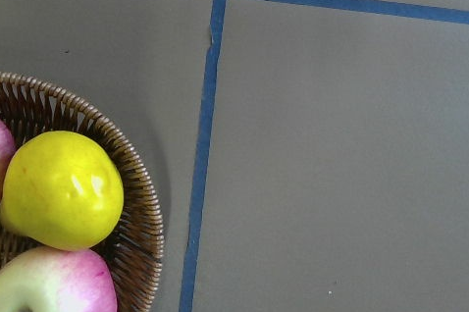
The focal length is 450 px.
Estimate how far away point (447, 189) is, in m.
0.360
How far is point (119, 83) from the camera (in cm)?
34.6
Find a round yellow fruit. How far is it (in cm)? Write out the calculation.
Location: (62, 201)
Endpoints: (7, 171), (121, 209)
Apparent size = √((121 − 7)² + (209 − 171)²) = 120 px
Actual size ≈ 7.2 cm
Depth = focal length × actual size ÷ apparent size = 450 × 7.2 ÷ 120 = 27.0 cm
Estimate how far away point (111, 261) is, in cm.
33.6
